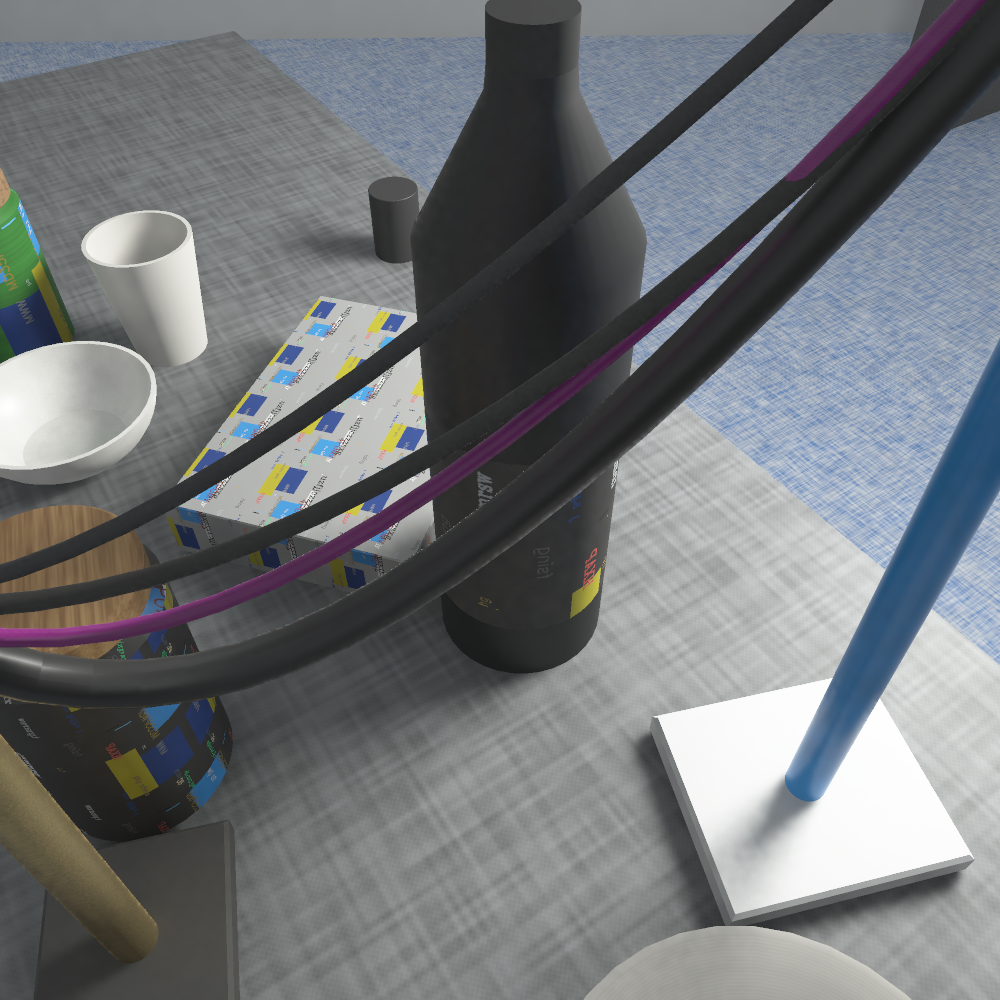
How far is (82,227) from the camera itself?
78.5 centimetres

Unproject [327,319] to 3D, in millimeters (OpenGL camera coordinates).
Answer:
(-119, 124, -624)

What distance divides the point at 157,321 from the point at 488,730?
369 millimetres

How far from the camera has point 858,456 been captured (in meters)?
1.740

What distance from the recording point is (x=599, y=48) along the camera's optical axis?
310.5cm

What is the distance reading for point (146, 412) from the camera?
560 millimetres

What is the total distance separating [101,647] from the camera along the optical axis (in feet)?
1.072

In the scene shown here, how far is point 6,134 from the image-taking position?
907 millimetres

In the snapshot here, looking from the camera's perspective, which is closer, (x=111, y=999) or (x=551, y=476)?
(x=551, y=476)

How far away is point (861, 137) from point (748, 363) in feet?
6.004

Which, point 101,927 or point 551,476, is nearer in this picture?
point 551,476

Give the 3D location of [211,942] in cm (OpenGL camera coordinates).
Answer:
(-11.9, -18.2, -37.4)

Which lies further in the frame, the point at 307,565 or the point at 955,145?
the point at 955,145

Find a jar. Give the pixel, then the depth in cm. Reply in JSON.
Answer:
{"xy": [110, 749], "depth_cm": 35.8}

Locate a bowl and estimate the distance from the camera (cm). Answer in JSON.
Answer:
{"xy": [72, 410], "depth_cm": 61.5}

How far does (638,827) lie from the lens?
0.421m

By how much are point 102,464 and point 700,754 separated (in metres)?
0.384

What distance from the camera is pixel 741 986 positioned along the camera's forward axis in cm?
36.5

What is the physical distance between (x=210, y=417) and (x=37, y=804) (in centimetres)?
37.4
